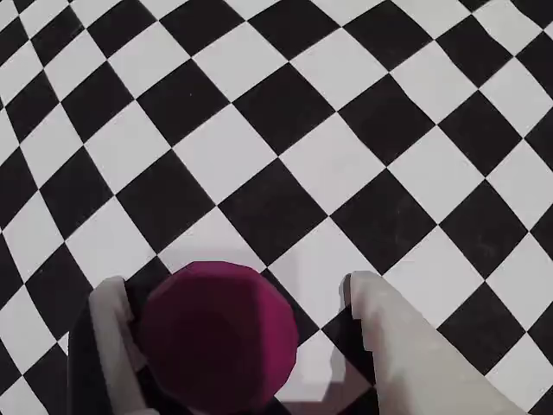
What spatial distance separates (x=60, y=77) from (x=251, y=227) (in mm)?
82

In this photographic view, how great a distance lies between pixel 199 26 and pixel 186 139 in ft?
0.125

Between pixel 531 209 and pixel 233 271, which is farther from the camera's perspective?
pixel 531 209

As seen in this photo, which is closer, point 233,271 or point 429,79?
point 233,271

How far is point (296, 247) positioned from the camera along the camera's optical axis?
0.384 ft

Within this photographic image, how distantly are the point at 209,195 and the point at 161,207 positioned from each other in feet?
0.044

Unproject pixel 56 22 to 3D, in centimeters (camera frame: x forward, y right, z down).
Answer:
(13.5, -9.2, -6.6)

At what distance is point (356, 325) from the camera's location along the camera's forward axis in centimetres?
11.3

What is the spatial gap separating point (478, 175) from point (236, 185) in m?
0.065

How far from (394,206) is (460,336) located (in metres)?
0.038

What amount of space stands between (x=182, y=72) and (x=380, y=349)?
0.303 ft

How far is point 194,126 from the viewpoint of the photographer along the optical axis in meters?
0.124

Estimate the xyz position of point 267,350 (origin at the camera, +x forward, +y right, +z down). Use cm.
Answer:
(8.6, -0.8, 2.7)

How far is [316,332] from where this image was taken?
113 millimetres

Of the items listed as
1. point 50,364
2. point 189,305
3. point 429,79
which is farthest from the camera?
point 429,79

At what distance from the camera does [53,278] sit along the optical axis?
11.2 cm

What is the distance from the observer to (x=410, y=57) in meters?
0.131

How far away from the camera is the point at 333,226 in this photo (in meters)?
0.119

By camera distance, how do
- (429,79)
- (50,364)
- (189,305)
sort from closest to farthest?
(189,305) → (50,364) → (429,79)

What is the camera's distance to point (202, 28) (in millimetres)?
132

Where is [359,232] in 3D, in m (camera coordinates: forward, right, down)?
(0.119, 0.012, 0.007)

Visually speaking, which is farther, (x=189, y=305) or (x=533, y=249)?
(x=533, y=249)

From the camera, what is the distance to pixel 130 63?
0.129 m
